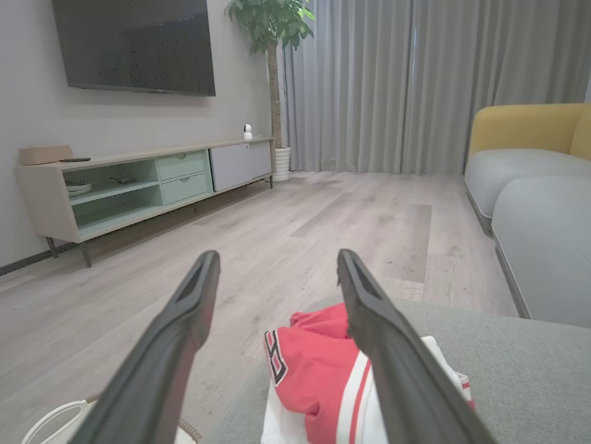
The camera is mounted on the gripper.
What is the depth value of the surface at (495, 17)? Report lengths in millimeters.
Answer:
about 2904 mm
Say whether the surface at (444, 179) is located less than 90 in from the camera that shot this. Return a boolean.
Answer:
false
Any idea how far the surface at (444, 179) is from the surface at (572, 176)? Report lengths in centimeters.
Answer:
about 195.5 cm
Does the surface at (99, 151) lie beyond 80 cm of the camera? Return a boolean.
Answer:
true
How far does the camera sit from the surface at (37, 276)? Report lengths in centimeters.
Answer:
about 133.9 cm
